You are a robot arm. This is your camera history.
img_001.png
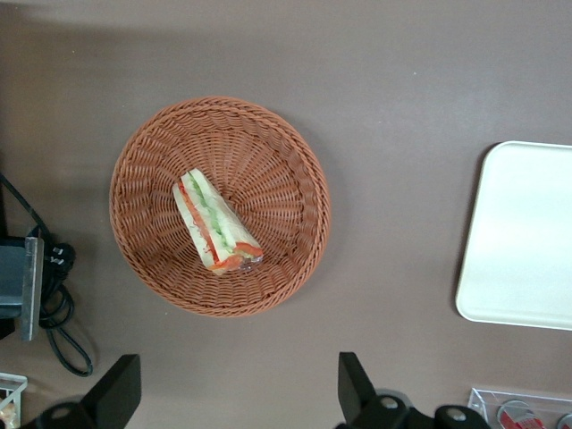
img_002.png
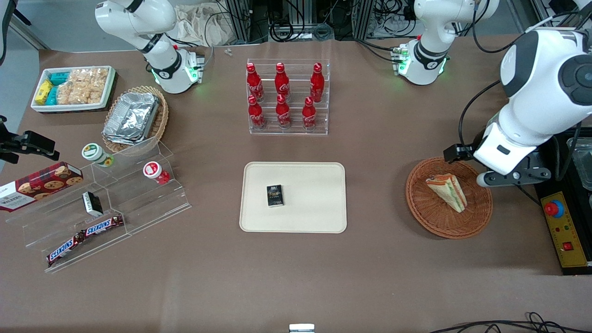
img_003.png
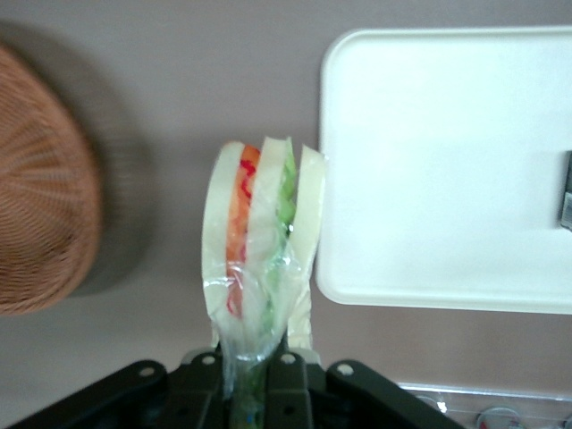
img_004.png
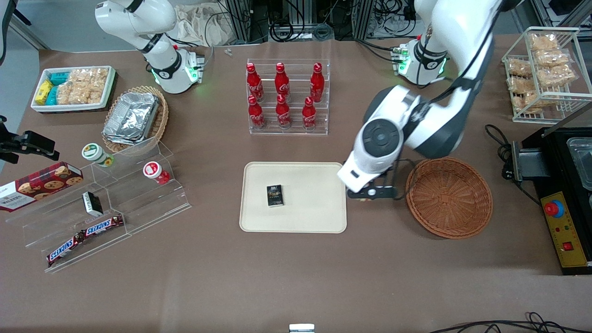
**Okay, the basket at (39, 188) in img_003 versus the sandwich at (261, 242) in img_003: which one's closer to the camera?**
Pretty sure it's the sandwich.

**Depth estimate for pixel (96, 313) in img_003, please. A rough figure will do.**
Close to 43 cm.

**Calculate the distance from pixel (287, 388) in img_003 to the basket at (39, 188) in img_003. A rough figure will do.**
It comes to 38 cm.

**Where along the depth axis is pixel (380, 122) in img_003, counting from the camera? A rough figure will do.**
It's 32 cm away.

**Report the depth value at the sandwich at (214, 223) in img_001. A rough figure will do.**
It's roughly 41 cm from the lens.

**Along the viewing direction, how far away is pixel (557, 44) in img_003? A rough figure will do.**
Roughly 29 cm from the viewpoint.

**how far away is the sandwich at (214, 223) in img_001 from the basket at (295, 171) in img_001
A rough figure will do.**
13 cm or so.

